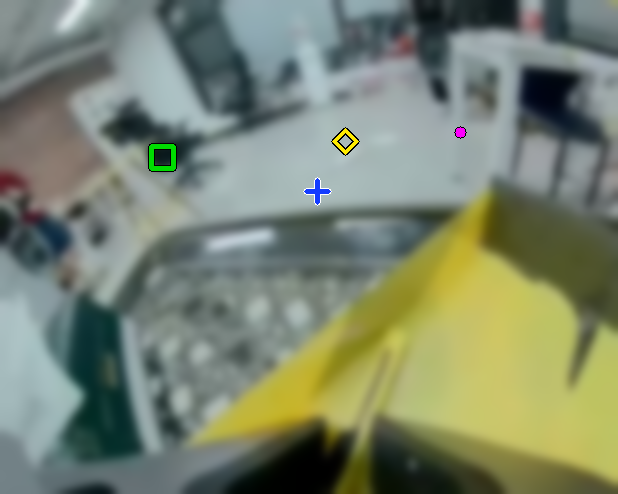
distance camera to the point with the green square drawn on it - 2.40 meters
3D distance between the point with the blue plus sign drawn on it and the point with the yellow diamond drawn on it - 0.80 meters
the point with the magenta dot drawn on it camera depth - 1.09 meters
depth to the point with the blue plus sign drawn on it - 1.63 meters
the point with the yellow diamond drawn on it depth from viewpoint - 2.13 meters
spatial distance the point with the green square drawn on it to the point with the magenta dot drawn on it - 2.62 meters
